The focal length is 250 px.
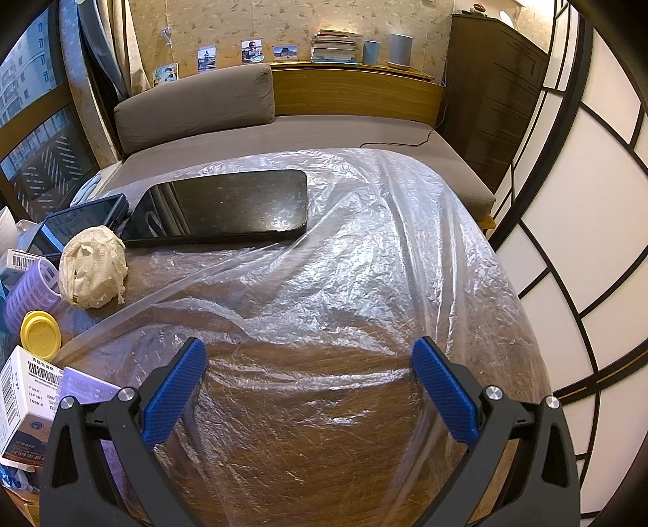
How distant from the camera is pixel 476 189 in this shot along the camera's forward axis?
86.4 centimetres

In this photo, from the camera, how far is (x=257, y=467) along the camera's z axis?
8.4 cm

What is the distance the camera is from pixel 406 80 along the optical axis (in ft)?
3.45

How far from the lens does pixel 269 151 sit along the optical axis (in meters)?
0.94

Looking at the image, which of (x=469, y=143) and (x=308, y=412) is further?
(x=469, y=143)

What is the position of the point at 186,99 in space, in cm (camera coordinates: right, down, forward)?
(-64.1, -87.1, 91.9)

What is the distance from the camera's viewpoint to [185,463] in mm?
80

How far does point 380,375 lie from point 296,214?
0.371 ft

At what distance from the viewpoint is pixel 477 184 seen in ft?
2.92

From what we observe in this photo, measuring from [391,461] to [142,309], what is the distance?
0.16 meters

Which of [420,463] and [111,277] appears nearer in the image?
[420,463]

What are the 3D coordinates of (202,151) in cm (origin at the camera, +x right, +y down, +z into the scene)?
(-50.5, -54.7, 96.4)

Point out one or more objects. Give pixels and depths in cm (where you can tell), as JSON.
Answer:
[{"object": "yellow lid", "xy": [40, 334]}, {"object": "purple hair roller", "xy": [28, 292]}, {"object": "large black tablet", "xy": [227, 206], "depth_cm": 17.0}, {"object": "crumpled beige paper ball", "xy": [92, 270]}, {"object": "wrinkled plastic sheet", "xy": [364, 263], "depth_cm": 14.8}, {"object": "plastic-covered wooden table", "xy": [324, 426], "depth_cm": 9.6}]

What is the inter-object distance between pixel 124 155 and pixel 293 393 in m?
1.70

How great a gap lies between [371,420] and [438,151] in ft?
4.27

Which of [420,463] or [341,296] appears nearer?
[420,463]

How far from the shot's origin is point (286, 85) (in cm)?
105.9

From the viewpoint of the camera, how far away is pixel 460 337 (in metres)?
0.12
